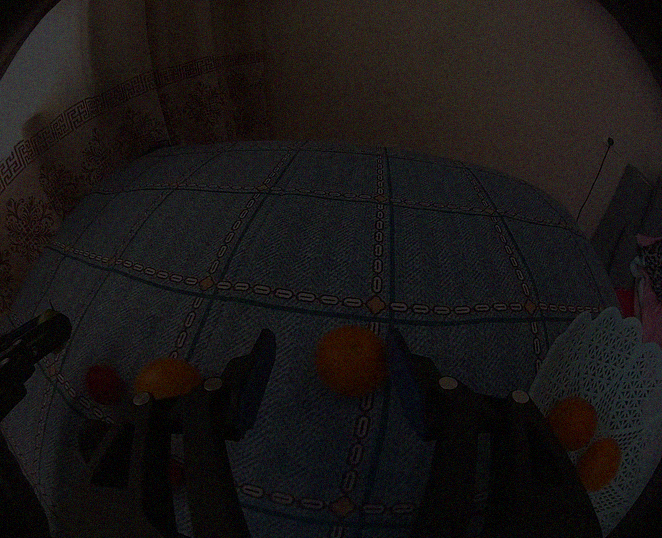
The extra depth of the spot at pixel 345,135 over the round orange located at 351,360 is 30.8 in.
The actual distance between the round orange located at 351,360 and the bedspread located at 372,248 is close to 4.2 in.
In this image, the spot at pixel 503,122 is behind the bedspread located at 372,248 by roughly 18.2 in.
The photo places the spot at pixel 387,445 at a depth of 4.3 in.
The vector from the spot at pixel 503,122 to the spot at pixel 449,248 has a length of 35.5 in.
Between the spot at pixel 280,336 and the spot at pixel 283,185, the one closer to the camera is the spot at pixel 280,336.
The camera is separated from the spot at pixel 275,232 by 8.3 in.
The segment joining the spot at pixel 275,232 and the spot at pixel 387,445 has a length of 7.0 in.
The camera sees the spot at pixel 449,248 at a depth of 7.9 in.
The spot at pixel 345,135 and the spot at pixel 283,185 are 30.7 in apart.
